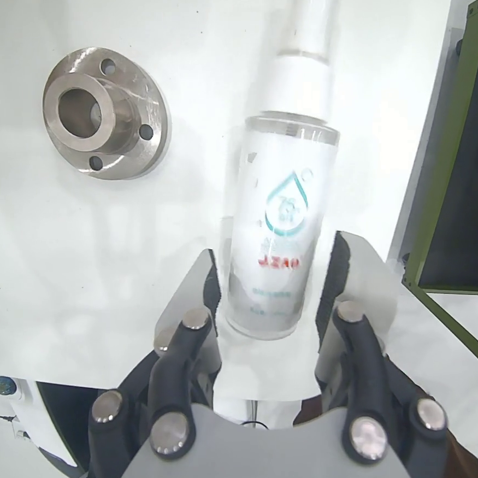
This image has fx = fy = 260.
How wide is the round metal flange at 106,116, for grasping purposes, in millimeters? Just the number.
Answer:
59
How far does the round metal flange at 106,116 lie from the point of view of this shot, in millimeters? Just the number.
Answer:
102
